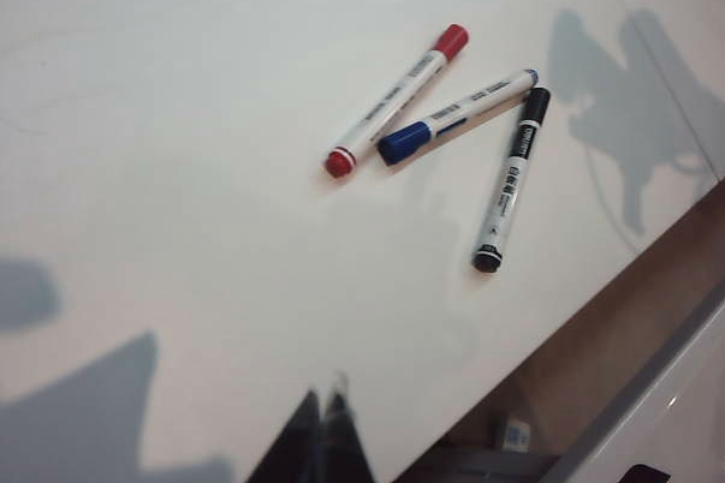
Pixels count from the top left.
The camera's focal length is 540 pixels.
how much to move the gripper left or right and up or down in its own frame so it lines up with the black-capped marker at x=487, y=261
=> Right by 7.4 cm, down by 11.4 cm.
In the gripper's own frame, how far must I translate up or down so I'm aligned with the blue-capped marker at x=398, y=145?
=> Down by 4.8 cm.
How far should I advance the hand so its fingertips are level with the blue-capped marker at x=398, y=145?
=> About 22.5 cm.
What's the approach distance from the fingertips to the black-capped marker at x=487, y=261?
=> About 20.4 cm.
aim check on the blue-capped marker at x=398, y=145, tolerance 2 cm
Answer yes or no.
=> No.
